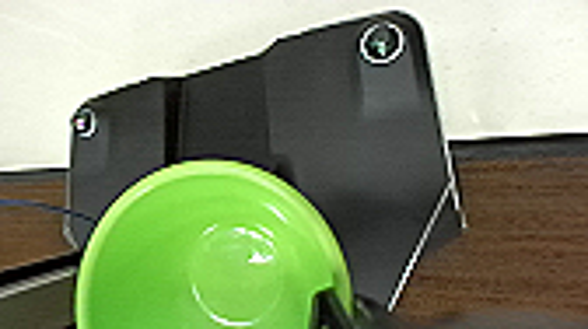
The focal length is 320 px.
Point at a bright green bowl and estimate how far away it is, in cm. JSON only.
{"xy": [211, 257], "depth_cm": 17.4}
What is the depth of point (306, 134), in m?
0.438
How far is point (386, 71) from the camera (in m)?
0.412
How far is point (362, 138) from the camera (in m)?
0.413
